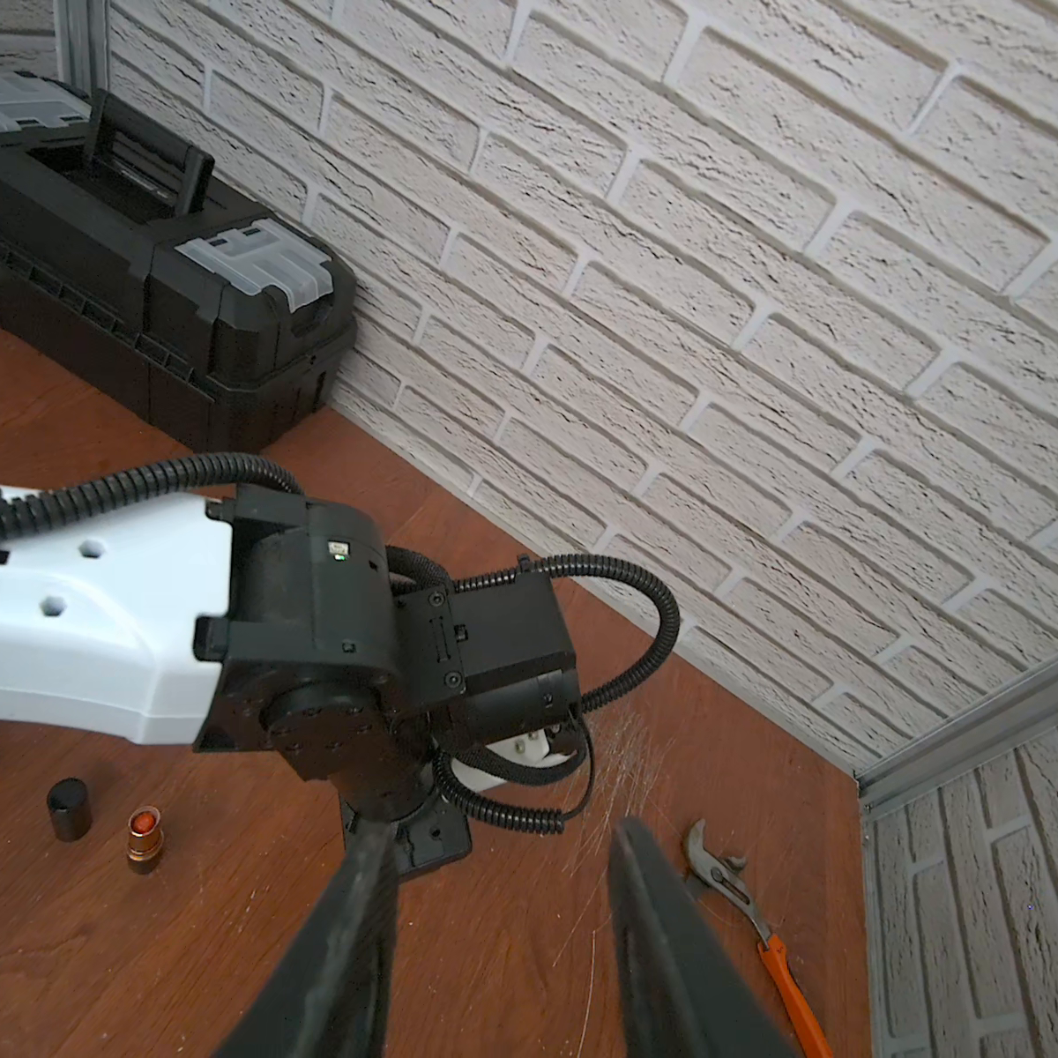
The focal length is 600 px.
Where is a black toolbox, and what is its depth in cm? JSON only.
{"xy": [71, 218], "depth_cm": 51.0}
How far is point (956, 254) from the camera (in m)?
0.460
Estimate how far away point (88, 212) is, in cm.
51.5
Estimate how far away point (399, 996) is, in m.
0.397
